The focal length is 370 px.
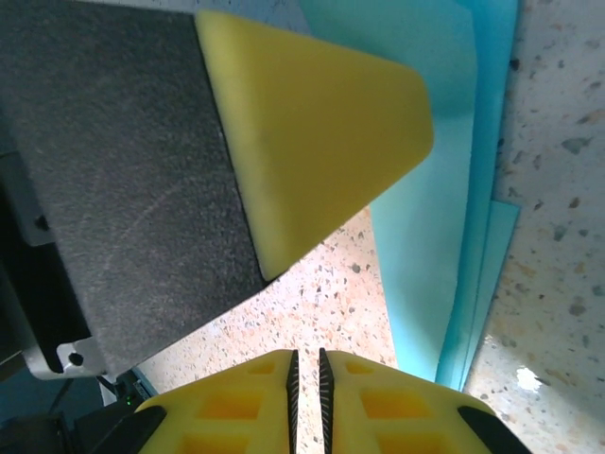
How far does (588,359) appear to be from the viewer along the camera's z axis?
0.260 ft

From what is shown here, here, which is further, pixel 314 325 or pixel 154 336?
pixel 314 325

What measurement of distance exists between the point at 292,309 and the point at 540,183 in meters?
0.108

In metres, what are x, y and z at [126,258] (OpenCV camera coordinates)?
(-0.026, 0.004, 0.054)

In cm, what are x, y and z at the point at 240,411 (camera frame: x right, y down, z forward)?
(-1.2, 3.4, 6.9)

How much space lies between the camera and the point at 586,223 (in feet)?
0.245

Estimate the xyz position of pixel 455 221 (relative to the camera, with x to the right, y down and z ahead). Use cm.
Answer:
(3.9, -0.2, 9.6)

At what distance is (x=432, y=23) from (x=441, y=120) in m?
0.024

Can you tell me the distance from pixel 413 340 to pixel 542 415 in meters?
0.036

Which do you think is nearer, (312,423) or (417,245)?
(417,245)

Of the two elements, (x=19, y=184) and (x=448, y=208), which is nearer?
(x=19, y=184)

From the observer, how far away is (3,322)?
0.070 metres

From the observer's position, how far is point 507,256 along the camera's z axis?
8.8 cm

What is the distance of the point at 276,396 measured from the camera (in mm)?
66

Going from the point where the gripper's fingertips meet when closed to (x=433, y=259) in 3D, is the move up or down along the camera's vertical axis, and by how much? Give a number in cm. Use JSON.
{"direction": "up", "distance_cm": 2.7}

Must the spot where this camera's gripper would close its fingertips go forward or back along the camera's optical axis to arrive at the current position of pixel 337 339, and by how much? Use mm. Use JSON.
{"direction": "forward", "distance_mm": 48}

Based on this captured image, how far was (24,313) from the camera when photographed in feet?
0.222

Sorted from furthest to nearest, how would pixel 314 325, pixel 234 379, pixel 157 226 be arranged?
pixel 314 325 → pixel 234 379 → pixel 157 226

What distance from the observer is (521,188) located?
8.3 centimetres

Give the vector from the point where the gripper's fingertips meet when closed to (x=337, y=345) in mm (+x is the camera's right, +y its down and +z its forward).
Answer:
(12, 9, 48)

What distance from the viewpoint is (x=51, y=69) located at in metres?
0.048

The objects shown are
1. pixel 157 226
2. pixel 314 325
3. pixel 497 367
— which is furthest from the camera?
pixel 314 325

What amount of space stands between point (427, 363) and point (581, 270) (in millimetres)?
51

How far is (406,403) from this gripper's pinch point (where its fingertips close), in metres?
0.030

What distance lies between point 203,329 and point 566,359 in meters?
0.205

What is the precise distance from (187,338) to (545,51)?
0.858 feet

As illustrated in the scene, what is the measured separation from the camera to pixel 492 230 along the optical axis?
0.293 ft
